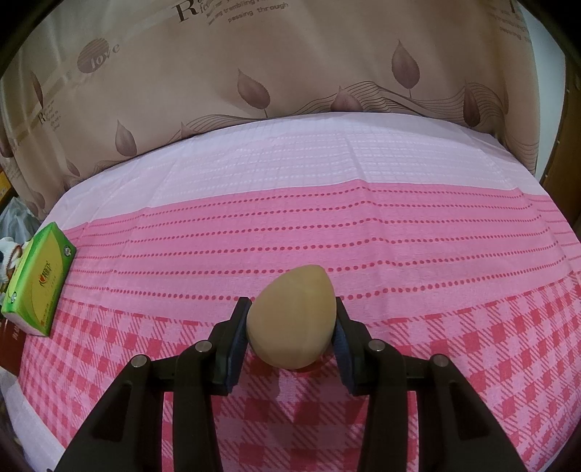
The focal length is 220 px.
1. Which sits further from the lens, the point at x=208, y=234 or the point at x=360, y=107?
the point at x=360, y=107
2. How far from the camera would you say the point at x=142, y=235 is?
approximately 7.8 inches
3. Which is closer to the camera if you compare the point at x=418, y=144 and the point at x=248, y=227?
the point at x=248, y=227
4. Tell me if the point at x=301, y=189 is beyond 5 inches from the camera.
yes
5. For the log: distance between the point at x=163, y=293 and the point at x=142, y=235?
approximately 3.5 inches
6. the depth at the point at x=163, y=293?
approximately 5.8 inches
